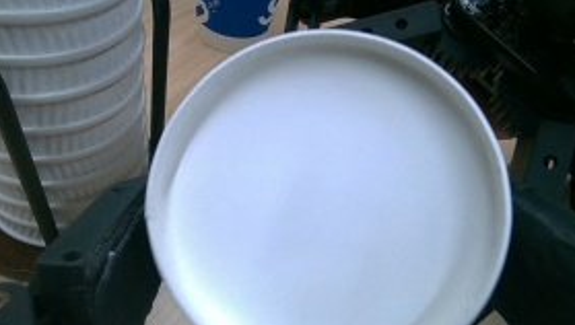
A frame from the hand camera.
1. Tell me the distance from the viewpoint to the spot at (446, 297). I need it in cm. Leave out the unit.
7.5
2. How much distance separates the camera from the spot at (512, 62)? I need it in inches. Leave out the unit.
4.7
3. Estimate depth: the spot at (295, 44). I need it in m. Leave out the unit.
0.079
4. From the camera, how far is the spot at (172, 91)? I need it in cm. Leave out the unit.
31.2
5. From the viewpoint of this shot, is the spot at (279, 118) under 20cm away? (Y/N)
Y
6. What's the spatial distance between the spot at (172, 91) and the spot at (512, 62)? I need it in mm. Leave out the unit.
239
